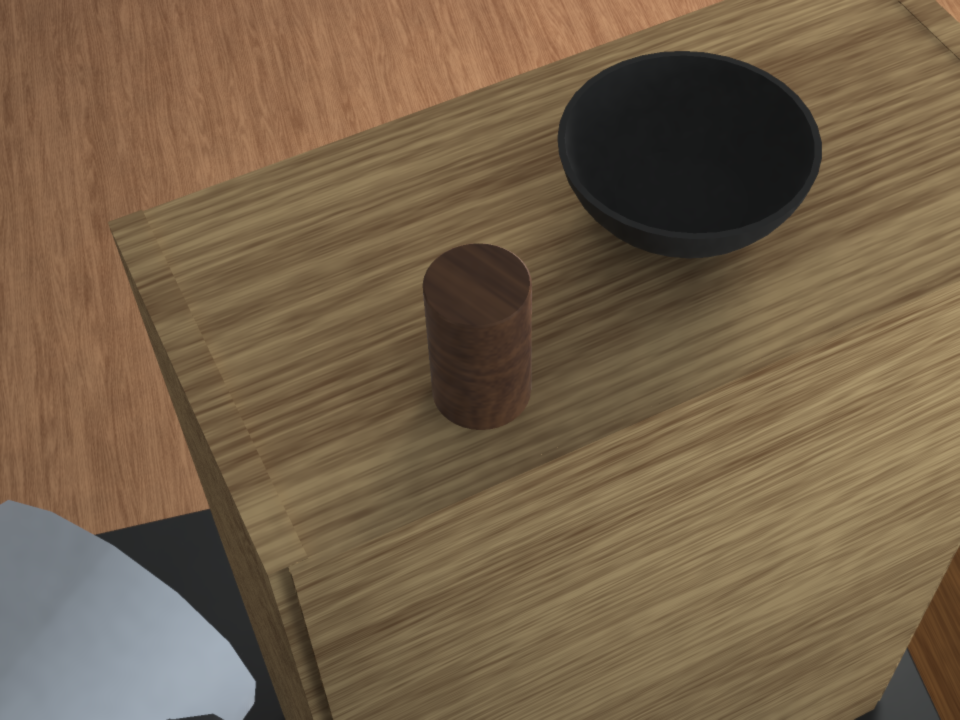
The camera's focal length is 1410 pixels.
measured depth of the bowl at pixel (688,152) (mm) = 615
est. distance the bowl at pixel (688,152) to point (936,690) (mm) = 1018
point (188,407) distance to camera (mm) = 571
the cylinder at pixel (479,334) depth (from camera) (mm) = 488
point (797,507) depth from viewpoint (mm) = 675
